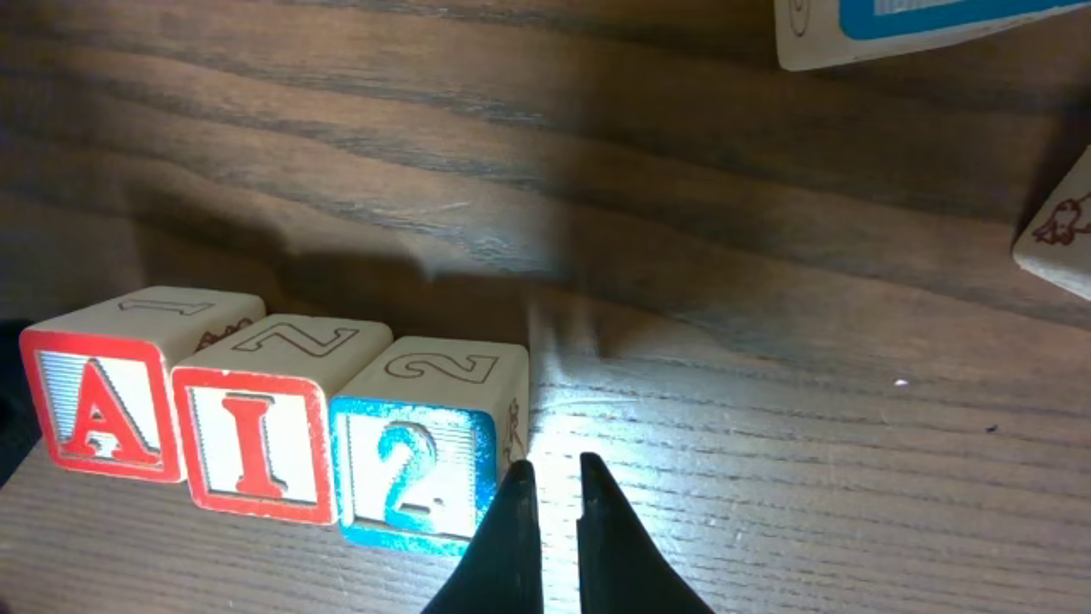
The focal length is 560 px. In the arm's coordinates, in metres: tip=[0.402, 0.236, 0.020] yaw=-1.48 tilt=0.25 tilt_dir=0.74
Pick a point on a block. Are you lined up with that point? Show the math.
Block: at (430, 415)
Where the gripper would land: (559, 434)
Offset right in the picture ≈ -0.017 m
Offset up in the picture ≈ 0.018 m
Picture right, in the arm's axes = (cos(yaw), sin(yaw)) = (cos(-1.48), sin(-1.48)) = (0.091, -0.996)
Picture up, in the arm's axes = (-sin(yaw), cos(yaw)) = (0.996, 0.091)
Move = offset right × picture right + offset up × picture up = -0.017 × (0.091, -0.996) + 0.018 × (0.996, 0.091) = (0.016, 0.019) m
New position = tip + move = (0.402, 0.236) + (0.016, 0.019) = (0.418, 0.255) m
Distance to move = √(0.016² + 0.019²) = 0.025 m
Lined up (within 0.02 m)? 0.025 ≥ 0.02, so no
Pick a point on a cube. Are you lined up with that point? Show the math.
Cube: at (256, 384)
Where the gripper would land: (559, 434)
Offset right in the picture ≈ -0.048 m
Offset up in the picture ≈ 0.020 m
Picture right, in the arm's axes = (cos(yaw), sin(yaw)) = (cos(-1.48), sin(-1.48)) = (0.091, -0.996)
Picture up, in the arm's axes = (-sin(yaw), cos(yaw)) = (0.996, 0.091)
Move = offset right × picture right + offset up × picture up = -0.048 × (0.091, -0.996) + 0.020 × (0.996, 0.091) = (0.016, 0.050) m
New position = tip + move = (0.402, 0.236) + (0.016, 0.050) = (0.418, 0.286) m
Distance to move = √(0.016² + 0.050²) = 0.052 m
Lined up (within 0.02 m)? 0.052 ≥ 0.02, so no
